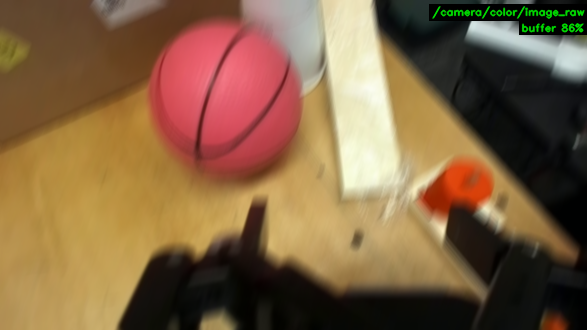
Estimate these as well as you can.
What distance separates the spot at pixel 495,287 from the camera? 9.0cm.
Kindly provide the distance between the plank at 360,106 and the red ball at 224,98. 14.2cm.
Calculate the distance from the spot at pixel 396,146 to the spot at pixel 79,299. 30.8cm.
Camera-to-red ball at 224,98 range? 21.9cm.
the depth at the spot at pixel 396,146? 32.1cm.
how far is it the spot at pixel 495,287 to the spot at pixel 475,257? 5.1cm.
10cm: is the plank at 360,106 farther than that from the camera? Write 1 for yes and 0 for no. 1
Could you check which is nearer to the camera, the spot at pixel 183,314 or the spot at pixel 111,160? The spot at pixel 183,314.
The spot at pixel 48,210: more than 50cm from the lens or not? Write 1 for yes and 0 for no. 0
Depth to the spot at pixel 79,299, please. 27.8cm.
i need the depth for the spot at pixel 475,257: 13.7cm.
